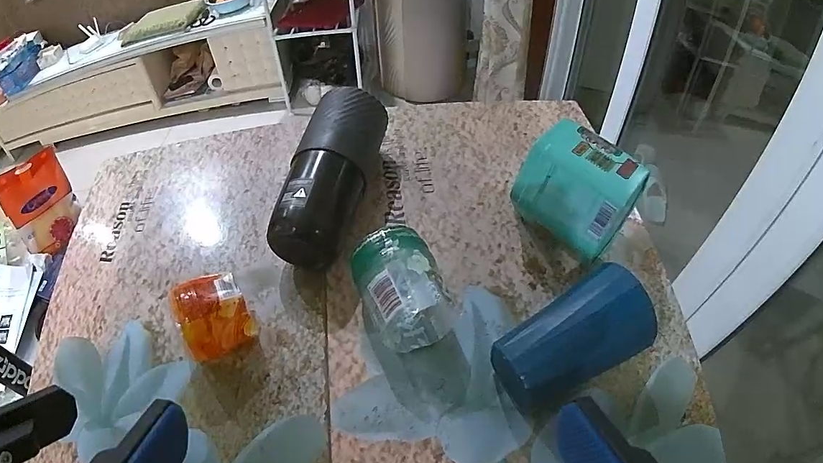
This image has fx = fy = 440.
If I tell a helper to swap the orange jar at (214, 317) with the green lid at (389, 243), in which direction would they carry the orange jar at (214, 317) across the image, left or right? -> right
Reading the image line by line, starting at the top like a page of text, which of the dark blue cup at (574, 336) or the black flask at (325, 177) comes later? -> the dark blue cup
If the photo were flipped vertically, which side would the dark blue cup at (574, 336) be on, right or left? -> right
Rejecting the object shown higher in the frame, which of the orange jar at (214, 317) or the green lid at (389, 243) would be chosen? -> the orange jar
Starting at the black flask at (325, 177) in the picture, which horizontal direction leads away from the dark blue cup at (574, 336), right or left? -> left
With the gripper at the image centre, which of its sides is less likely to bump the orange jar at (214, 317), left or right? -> right
